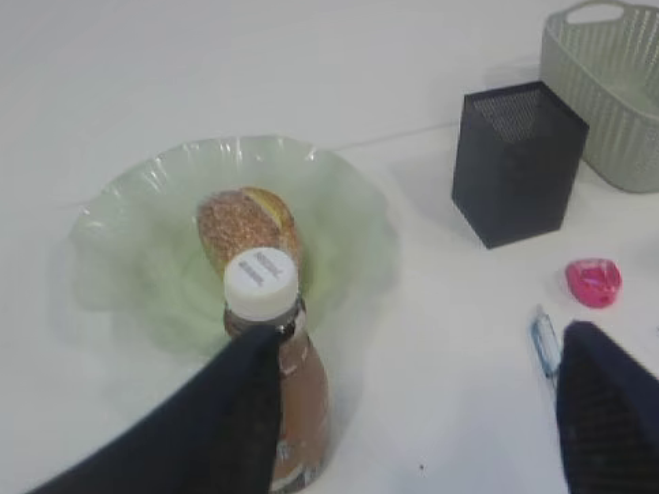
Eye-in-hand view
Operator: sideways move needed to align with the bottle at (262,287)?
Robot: Left: 6.6 centimetres.
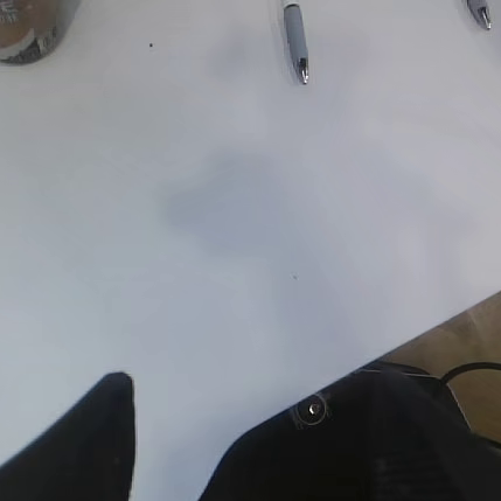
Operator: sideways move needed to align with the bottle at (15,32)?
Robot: Left: 13.2 centimetres.
